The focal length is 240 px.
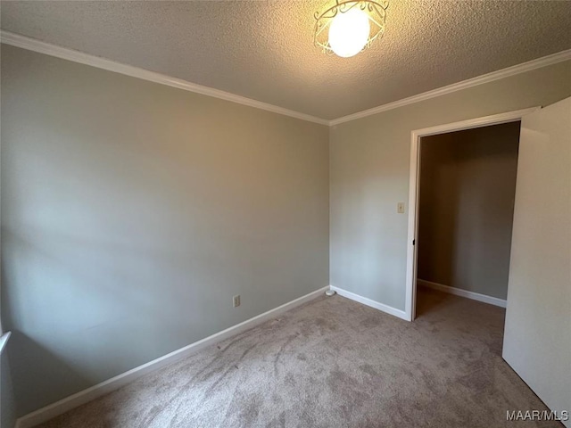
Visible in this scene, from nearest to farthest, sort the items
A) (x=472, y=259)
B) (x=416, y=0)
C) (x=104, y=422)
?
(x=416, y=0) < (x=104, y=422) < (x=472, y=259)

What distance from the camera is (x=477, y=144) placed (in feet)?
10.2

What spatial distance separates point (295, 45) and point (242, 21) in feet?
1.25

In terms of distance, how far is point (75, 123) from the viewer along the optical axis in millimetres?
1607

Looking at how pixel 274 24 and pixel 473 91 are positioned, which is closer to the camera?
pixel 274 24

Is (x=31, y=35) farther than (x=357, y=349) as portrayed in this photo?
No

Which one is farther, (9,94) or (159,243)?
(159,243)

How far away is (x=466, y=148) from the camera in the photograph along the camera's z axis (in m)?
3.21

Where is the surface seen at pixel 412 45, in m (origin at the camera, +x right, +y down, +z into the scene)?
(0.83, -1.10, 1.58)

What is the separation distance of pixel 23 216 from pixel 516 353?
11.9 ft

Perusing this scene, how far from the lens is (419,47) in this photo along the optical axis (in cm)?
160

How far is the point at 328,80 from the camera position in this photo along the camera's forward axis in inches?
81.0

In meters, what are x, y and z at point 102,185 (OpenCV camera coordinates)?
(-1.31, -0.21, 1.72)

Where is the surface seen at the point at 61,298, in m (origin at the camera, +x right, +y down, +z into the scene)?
(-1.50, 0.56, 1.61)

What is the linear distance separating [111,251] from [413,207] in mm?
2777

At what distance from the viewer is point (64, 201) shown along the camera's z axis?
1596 millimetres

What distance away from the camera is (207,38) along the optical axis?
149 centimetres

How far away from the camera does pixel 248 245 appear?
2.55m

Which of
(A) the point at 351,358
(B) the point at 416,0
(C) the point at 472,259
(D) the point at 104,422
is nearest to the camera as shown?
(B) the point at 416,0

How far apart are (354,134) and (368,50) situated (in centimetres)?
147

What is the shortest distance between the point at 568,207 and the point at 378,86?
1.59 meters

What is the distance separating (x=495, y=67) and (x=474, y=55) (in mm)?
355

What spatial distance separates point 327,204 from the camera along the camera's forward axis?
339cm
